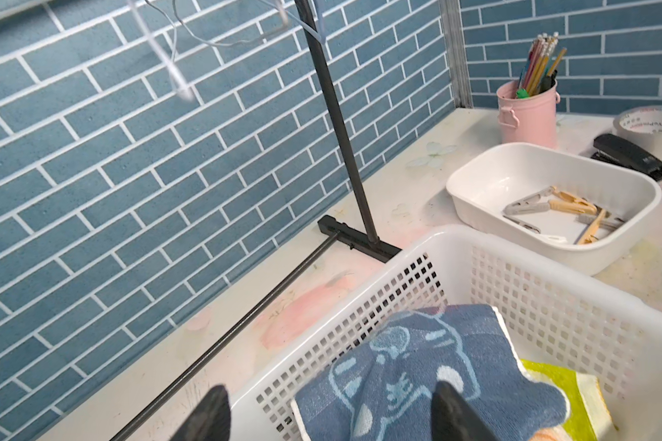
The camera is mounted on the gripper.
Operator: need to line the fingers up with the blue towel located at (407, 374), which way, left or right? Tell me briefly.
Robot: From what I can see, right.
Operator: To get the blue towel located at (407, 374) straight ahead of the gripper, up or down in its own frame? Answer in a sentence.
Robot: Move the gripper down.
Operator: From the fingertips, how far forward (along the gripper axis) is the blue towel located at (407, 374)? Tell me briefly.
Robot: Roughly 0.142 metres ahead of the tips.
